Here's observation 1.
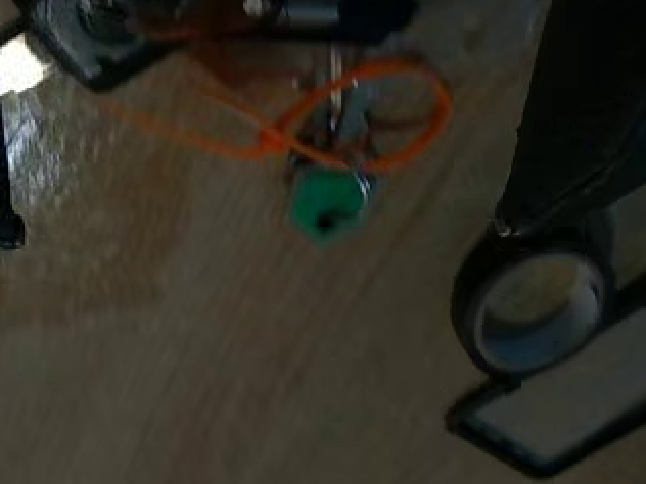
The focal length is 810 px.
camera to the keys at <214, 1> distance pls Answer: Roughly 13.7cm
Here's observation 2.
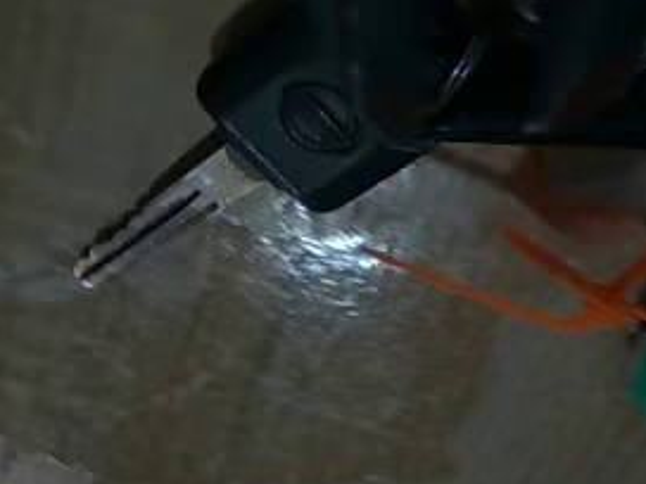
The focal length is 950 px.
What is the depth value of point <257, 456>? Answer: Roughly 19.2cm
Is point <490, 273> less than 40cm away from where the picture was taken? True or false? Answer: True
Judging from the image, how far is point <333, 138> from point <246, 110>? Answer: Roughly 1.3cm
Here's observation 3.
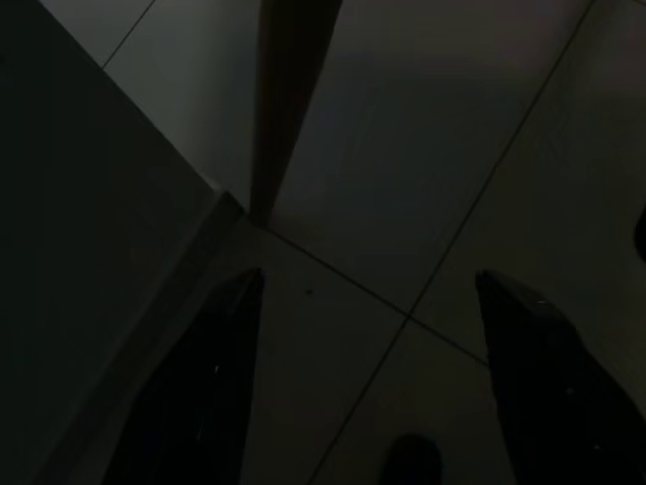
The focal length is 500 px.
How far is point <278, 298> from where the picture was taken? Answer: Roughly 70.0cm
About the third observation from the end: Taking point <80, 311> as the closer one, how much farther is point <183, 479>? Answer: Roughly 5.8cm
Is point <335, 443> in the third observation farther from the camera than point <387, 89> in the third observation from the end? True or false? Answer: True
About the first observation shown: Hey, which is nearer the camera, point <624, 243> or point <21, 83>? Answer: Point <21, 83>
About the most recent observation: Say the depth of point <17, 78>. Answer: Roughly 29.1cm
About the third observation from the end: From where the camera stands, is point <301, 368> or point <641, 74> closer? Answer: Point <641, 74>
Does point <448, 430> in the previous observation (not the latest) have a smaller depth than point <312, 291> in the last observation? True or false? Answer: True
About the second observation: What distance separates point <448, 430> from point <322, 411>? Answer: Roughly 2.4cm
